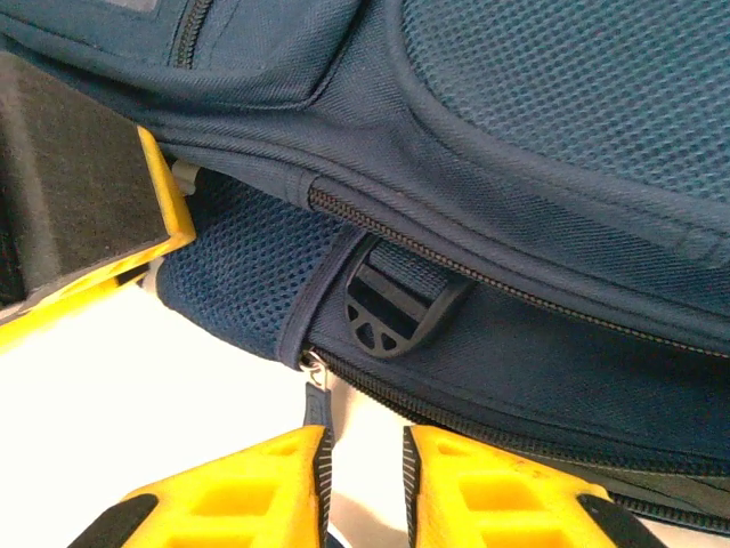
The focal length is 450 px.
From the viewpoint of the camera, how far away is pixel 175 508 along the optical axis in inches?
2.39

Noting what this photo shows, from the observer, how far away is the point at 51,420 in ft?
0.604

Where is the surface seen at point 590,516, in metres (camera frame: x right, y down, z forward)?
(0.030, 0.031, 0.058)

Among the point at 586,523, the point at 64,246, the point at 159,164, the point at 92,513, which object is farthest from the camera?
the point at 92,513

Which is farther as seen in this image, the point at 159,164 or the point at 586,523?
the point at 159,164

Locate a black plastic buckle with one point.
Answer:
[389,314]

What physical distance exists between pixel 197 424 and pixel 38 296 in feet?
0.315

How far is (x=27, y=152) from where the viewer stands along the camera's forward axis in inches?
3.79

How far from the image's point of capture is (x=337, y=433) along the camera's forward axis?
0.549 ft

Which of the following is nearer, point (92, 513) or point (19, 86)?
point (19, 86)

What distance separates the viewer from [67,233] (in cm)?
9.9

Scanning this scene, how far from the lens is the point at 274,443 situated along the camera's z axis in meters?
0.081

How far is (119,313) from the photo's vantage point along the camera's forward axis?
0.192 metres

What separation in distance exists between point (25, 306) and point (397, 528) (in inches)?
5.19

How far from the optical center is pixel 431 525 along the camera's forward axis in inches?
2.66

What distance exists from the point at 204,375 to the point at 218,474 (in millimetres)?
118

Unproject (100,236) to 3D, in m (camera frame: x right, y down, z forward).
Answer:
(-0.063, -0.010, 0.106)

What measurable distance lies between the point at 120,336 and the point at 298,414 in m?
0.085
